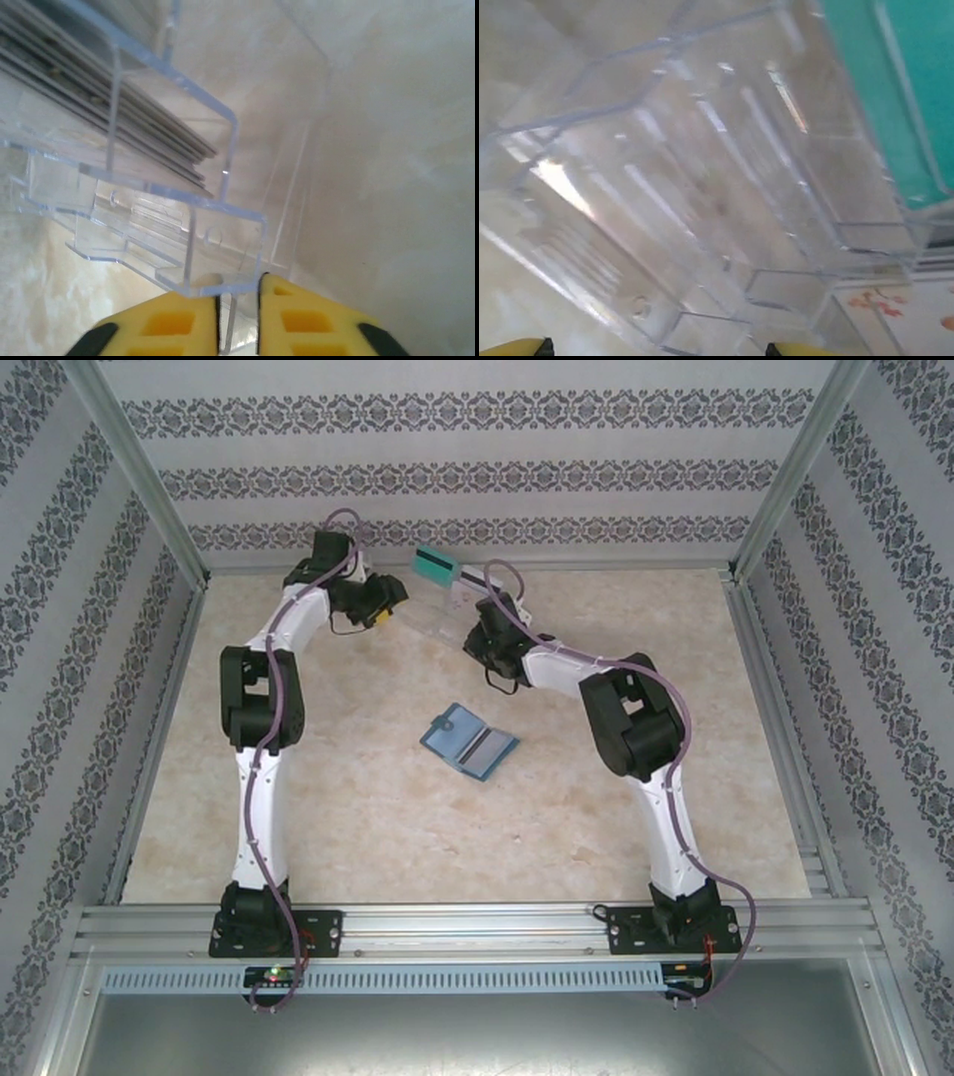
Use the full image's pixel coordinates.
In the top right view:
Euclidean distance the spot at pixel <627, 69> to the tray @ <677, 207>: 5 centimetres
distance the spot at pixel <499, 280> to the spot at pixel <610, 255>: 4 centimetres
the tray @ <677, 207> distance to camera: 18 centimetres
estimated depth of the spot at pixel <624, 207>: 16 centimetres
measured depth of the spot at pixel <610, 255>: 16 centimetres
